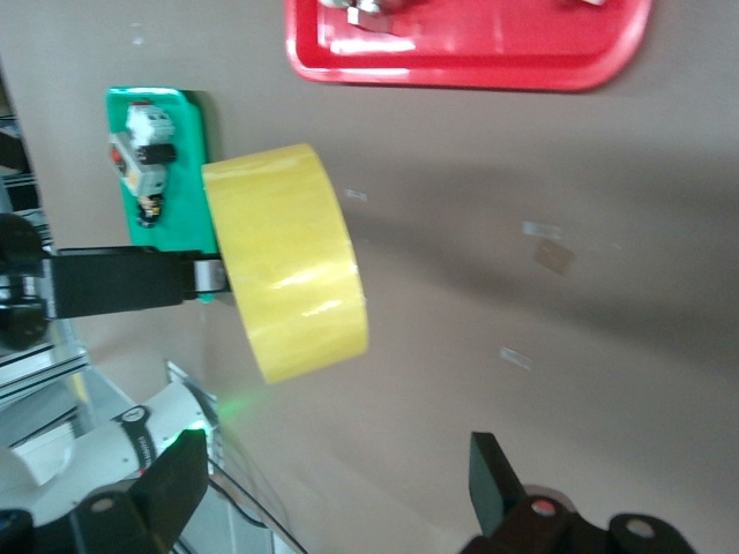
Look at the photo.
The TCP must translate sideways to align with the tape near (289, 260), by 29 millimetres to the left.
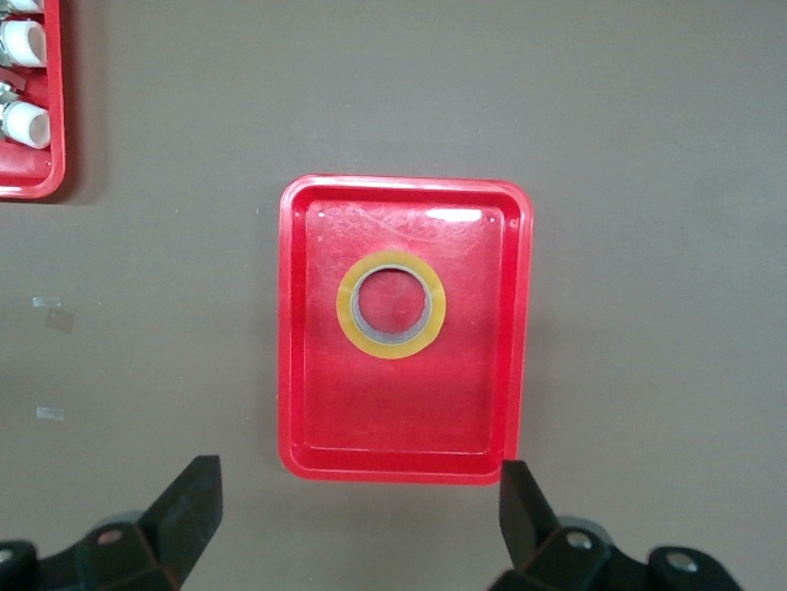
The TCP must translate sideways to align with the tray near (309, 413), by 86 millimetres to the left.
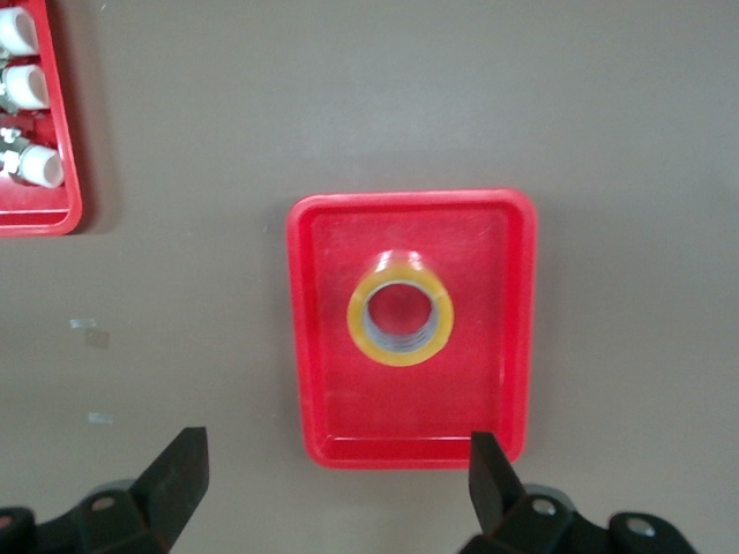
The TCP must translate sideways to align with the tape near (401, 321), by 48 millimetres to the right.
